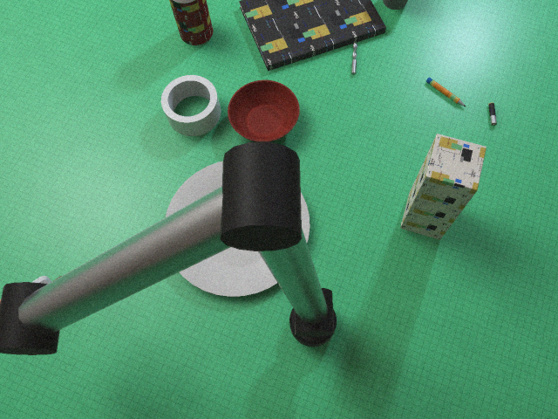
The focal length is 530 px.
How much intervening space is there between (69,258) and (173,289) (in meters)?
0.187

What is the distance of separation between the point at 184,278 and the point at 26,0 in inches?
27.69

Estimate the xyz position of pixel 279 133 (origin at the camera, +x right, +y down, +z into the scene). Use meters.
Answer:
(0.001, -0.137, 0.958)

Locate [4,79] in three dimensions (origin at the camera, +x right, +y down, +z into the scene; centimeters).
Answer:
(-53.2, -25.1, 103.9)

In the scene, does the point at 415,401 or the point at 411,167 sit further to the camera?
the point at 411,167

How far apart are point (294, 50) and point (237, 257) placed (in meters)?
0.424

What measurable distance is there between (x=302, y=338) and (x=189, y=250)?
1.486 feet

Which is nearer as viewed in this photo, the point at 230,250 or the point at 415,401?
the point at 415,401

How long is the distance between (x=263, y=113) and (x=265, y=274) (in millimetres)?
311

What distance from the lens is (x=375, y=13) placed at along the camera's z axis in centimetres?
104.6

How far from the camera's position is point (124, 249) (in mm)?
418

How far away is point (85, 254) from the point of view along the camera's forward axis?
898mm

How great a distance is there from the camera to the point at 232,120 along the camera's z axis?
0.947m

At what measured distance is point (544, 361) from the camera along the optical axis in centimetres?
80.1

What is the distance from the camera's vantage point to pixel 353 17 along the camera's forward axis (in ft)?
3.427

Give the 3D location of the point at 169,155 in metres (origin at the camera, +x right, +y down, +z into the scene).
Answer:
(-0.198, -0.097, 0.962)

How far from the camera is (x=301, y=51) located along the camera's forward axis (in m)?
1.017

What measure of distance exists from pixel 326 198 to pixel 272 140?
0.456 feet

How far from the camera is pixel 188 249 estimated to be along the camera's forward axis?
1.264 ft

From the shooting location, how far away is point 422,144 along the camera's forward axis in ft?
3.119
